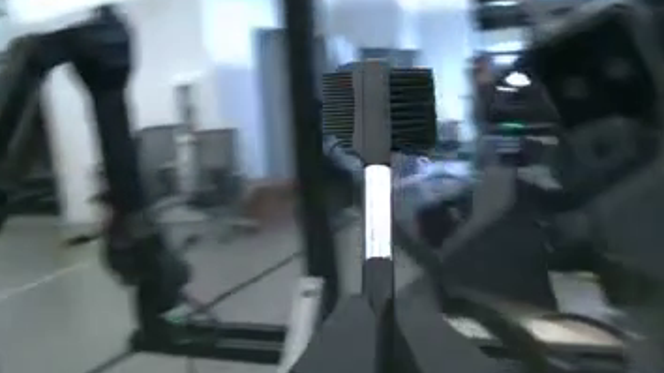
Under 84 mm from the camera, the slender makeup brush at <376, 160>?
No.
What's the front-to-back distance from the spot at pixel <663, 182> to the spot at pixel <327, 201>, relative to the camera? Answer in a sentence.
Relative to the camera, the spot at pixel <327, 201> is deeper than the spot at pixel <663, 182> by 456 mm.
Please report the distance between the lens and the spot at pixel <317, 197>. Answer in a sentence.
The photo places the spot at pixel <317, 197> at a depth of 633 mm.
